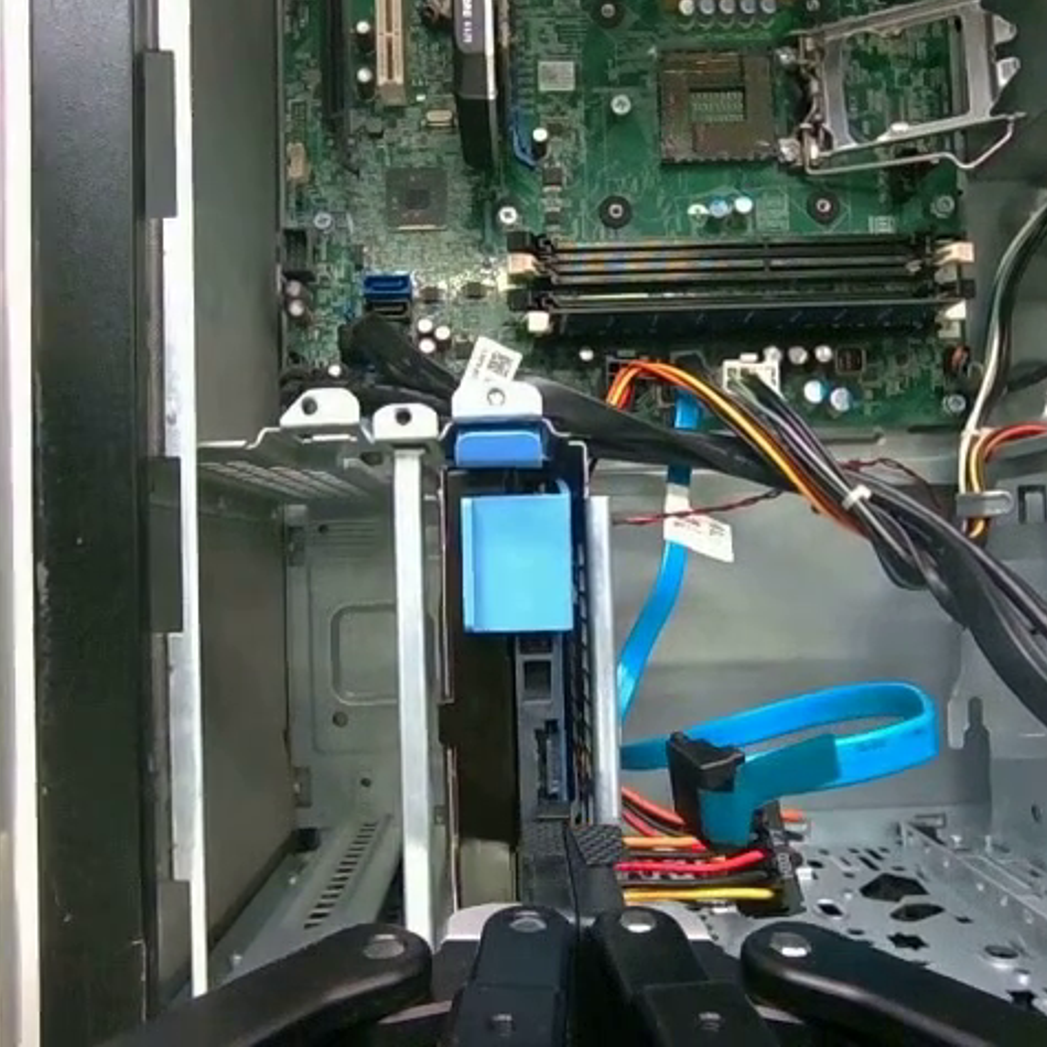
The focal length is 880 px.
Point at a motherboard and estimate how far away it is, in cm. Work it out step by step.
Location: (571, 177)
Opposite edges: (285, 209), (957, 209)
Size in the image = 957 - 285 = 672 px
Physical size: about 24.1 cm
Distance = focal length * physical size / size in the image = 880 * 24.1 / 672 = 31.6 cm
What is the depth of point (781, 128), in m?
0.314
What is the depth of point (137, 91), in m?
0.157
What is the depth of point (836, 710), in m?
0.197
